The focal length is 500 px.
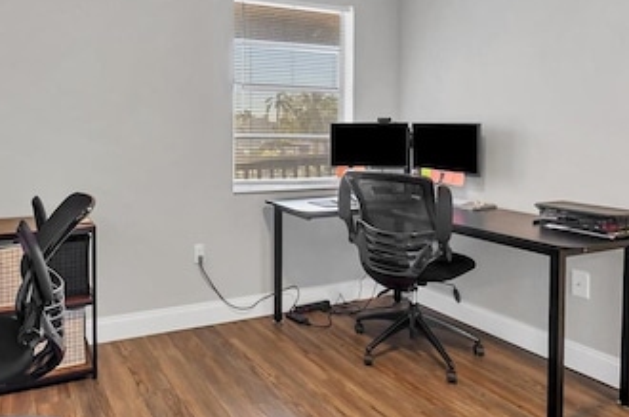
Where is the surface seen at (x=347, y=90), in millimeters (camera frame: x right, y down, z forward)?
(224, -924, 3859)

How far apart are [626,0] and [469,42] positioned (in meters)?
0.91

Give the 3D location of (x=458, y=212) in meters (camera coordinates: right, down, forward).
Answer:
(0.80, -0.01, 3.23)

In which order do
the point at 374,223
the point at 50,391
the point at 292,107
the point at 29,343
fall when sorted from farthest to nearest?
the point at 292,107 → the point at 374,223 → the point at 50,391 → the point at 29,343

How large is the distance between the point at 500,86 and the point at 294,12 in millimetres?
1445

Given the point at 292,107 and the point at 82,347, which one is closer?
the point at 82,347

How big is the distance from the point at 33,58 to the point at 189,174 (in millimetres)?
1184

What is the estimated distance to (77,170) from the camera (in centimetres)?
273

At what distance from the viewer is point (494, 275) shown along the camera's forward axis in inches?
139

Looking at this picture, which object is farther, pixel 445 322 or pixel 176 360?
pixel 445 322

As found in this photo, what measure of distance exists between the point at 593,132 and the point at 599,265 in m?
0.70

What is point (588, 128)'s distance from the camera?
3006 mm

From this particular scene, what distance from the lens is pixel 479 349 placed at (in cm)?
326

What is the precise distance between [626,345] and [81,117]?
3.02 metres

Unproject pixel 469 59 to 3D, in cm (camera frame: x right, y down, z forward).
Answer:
(100, -103, 352)

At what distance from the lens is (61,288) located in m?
1.83

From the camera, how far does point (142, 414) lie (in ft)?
7.60

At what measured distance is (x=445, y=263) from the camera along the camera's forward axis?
304 centimetres

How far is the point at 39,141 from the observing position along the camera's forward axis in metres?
2.59

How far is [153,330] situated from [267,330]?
28.6 inches

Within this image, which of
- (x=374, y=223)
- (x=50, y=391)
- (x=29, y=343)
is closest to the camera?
(x=29, y=343)

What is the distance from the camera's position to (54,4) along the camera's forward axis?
8.24ft

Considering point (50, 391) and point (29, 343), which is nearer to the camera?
point (29, 343)
